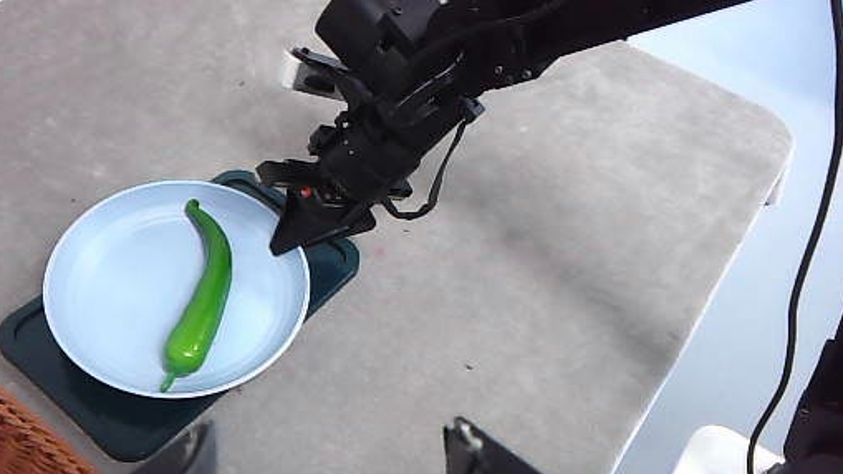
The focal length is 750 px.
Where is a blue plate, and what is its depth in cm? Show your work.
Position in the image: (125, 267)
Opposite edges: (43, 289), (308, 289)
Size in the image = 308 - 43 = 265 px
True size: about 20.4 cm
Depth = focal length * true size / size in the image = 750 * 20.4 / 265 = 57.7 cm
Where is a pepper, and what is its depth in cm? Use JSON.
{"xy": [191, 340], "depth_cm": 56.1}
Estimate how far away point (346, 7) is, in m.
0.48
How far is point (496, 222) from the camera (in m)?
0.70
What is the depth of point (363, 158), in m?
0.53
